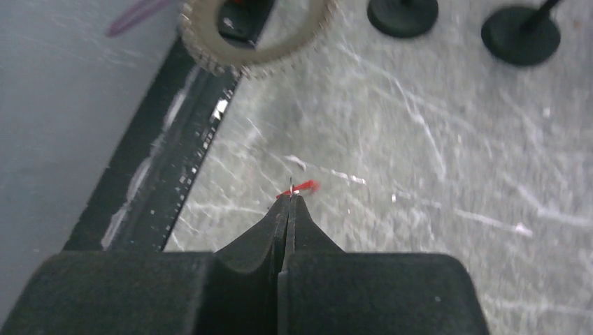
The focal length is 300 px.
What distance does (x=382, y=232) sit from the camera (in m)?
0.380

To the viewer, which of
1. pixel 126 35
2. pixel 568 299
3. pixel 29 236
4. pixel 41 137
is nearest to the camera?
pixel 568 299

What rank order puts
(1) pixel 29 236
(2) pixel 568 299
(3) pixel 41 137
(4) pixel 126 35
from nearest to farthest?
(2) pixel 568 299 < (1) pixel 29 236 < (3) pixel 41 137 < (4) pixel 126 35

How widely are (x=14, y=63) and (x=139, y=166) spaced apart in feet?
0.907

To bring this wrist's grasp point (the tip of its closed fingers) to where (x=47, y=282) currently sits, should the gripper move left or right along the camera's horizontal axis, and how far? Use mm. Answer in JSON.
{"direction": "left", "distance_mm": 21}

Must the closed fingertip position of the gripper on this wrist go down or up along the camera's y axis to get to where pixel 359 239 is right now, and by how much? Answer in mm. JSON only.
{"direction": "down", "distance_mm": 72}

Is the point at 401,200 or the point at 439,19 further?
the point at 439,19

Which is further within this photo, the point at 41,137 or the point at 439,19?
the point at 439,19

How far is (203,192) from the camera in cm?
39.8

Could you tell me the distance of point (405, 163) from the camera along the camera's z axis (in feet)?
1.335

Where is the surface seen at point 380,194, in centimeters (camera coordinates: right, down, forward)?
(10.2, 3.7, 39.5)

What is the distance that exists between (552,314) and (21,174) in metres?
0.692

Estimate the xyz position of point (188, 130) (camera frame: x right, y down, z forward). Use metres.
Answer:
(-0.158, -0.049, 0.422)

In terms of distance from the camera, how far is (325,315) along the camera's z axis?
29 millimetres

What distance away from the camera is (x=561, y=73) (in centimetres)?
44.5

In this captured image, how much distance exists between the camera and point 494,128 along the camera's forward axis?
42.0cm

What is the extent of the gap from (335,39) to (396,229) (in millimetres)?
297

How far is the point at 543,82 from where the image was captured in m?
0.441

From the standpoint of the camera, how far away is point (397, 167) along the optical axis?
0.405m

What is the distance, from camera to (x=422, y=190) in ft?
1.298

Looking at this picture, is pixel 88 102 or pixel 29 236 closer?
pixel 29 236

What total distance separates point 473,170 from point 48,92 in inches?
24.21

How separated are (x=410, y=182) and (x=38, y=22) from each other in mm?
624

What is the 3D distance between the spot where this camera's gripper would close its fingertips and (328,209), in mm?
246

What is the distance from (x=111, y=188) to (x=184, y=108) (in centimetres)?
14.3

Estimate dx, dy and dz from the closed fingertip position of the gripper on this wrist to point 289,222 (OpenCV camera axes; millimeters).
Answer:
(2, 1, -44)

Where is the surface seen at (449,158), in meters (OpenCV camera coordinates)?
(0.199, -0.011, 0.408)
